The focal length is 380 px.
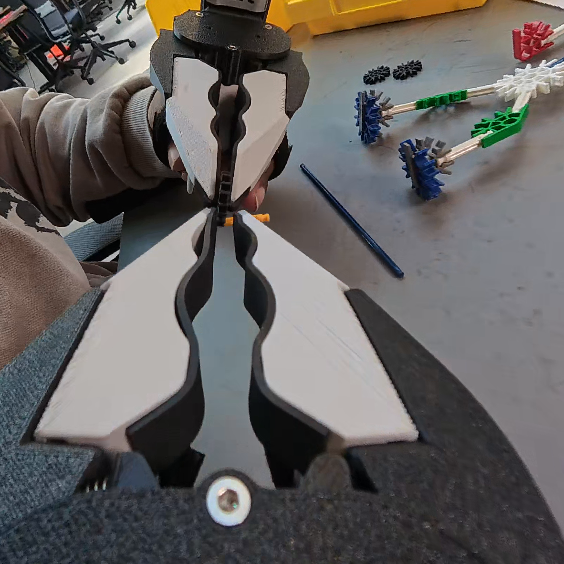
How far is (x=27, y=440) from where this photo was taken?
0.195 feet

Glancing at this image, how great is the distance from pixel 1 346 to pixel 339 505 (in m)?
0.229

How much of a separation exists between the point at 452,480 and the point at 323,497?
0.072ft

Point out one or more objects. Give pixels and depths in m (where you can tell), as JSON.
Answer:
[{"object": "short yellow rod", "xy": [261, 217]}, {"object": "blue rod", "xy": [350, 218], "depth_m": 0.258}]

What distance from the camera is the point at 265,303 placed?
0.328 ft

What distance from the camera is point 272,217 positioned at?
11.52 inches

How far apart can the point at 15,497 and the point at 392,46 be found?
435mm

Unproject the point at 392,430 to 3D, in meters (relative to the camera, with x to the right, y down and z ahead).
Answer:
(0.018, 0.025, 0.070)

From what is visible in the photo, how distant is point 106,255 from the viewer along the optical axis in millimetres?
490

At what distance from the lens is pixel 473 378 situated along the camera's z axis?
0.599ft

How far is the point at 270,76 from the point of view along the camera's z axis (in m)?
0.210

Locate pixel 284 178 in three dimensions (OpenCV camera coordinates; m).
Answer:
(-0.001, -0.088, 0.316)

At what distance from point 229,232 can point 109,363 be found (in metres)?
0.234

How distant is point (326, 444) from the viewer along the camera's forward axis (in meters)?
0.068

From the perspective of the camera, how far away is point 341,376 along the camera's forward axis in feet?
0.256

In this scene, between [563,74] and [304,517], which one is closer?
[304,517]
